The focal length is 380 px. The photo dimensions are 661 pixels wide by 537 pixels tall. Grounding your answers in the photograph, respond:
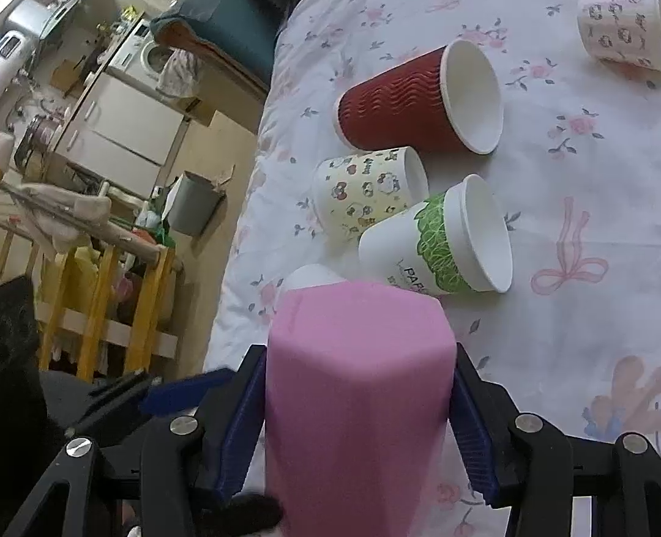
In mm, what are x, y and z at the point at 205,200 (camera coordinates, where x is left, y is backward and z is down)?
(564, -1610, -301)

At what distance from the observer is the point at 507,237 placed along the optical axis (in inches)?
9.10

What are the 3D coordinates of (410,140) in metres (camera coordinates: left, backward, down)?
(-0.058, -0.258, -0.092)

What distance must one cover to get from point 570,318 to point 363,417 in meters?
0.164

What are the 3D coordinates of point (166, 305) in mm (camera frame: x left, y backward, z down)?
(751, -1610, 172)

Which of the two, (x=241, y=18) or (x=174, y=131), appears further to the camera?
(x=174, y=131)

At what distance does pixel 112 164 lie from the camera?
2148 millimetres

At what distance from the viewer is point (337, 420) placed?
0.291 ft

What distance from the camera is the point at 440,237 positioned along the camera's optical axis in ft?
0.642

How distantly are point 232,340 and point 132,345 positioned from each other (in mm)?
1343

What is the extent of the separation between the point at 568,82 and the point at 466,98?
0.304 ft

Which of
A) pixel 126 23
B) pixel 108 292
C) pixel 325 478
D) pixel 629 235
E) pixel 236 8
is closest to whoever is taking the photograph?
pixel 325 478

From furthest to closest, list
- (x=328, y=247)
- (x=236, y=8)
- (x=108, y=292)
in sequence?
(x=108, y=292) > (x=236, y=8) > (x=328, y=247)

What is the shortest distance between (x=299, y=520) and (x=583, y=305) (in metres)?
0.186

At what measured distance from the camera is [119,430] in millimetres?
161

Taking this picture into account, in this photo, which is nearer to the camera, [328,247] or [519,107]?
[519,107]

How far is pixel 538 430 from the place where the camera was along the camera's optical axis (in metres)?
0.070

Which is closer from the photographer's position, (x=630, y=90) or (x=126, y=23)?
(x=630, y=90)

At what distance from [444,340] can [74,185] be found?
2.698 metres

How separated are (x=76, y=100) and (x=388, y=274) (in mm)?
3036

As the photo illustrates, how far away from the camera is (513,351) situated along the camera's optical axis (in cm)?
20.5

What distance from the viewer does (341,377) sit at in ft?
0.284

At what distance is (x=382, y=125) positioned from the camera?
0.268 meters
